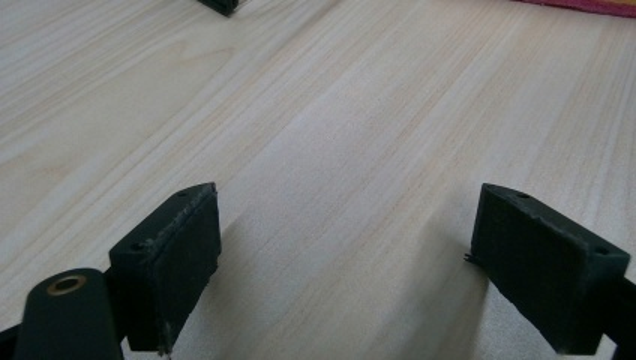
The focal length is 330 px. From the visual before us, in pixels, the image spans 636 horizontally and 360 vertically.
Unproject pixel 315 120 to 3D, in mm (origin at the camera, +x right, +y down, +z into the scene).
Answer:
(-1, -24, 132)

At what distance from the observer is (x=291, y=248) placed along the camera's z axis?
0.354 feet

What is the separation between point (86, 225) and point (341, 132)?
0.318 ft

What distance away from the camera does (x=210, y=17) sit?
0.161 meters

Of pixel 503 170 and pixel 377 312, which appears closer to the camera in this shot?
pixel 377 312

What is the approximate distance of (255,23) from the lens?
0.159m

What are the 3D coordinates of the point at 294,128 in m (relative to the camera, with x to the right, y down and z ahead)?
(-0.009, -0.021, 0.130)

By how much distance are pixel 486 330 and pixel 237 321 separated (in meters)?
0.074

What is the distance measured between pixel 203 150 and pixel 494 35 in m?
0.145

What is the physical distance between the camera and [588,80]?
142 millimetres

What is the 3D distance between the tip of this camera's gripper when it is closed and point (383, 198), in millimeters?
14

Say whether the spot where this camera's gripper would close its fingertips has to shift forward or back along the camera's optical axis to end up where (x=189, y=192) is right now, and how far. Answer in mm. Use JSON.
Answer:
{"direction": "back", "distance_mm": 29}

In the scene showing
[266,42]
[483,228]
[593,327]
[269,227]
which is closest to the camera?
[593,327]

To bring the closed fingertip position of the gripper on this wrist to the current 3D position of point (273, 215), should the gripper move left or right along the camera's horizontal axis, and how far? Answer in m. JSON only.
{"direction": "left", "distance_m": 0.025}

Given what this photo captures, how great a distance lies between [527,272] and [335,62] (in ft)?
0.367

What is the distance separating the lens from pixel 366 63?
0.147 m

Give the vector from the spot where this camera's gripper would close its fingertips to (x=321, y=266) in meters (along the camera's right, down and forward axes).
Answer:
(-0.008, 0.020, -0.008)

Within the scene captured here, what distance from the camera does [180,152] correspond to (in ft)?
0.410

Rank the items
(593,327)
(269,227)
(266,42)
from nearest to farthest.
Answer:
(593,327) → (269,227) → (266,42)

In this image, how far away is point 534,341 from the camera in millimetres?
95

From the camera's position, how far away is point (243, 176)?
0.120 metres

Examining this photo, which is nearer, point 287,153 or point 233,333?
point 233,333

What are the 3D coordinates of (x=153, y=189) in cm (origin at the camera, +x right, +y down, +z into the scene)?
(-6.0, 0.3, 11.8)

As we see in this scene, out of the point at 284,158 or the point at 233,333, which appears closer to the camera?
the point at 233,333

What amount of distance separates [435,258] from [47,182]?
141 millimetres

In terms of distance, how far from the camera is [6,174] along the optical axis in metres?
0.120

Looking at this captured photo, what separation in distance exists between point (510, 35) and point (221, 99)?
0.458 feet
